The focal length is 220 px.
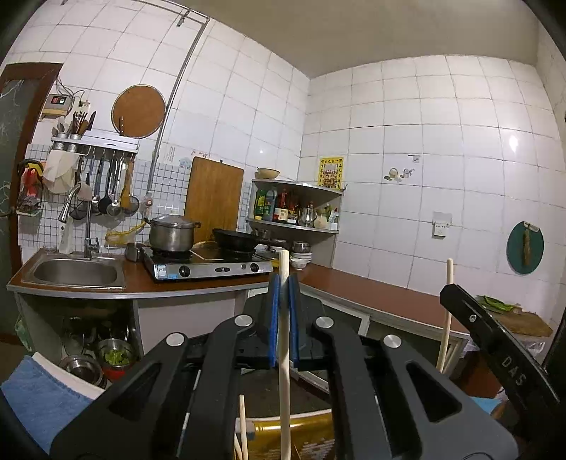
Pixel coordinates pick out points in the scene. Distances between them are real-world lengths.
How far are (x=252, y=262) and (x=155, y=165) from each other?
85.9 cm

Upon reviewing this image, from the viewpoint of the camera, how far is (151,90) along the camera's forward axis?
1013 millimetres

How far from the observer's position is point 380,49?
133.0 centimetres

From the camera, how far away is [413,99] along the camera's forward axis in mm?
1322

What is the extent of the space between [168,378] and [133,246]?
130.9cm

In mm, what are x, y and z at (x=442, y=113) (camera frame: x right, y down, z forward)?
(1208, -849, 1162)

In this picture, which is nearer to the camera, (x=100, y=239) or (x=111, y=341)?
(x=111, y=341)

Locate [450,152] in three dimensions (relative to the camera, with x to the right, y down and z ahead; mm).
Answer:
(1191, -517, 1148)

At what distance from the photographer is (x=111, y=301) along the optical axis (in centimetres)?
68.6

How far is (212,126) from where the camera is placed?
1.420 meters

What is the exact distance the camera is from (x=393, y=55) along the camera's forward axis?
1349 millimetres

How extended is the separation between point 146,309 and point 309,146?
6.324ft

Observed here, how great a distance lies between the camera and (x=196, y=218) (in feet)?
4.645

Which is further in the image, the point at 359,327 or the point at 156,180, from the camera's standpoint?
the point at 156,180

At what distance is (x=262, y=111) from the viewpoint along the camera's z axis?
1729mm

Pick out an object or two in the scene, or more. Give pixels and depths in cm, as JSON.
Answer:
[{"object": "rail rack", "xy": [105, 142], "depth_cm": 85.1}]

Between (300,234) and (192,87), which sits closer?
(192,87)

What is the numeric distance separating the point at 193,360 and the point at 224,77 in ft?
6.089
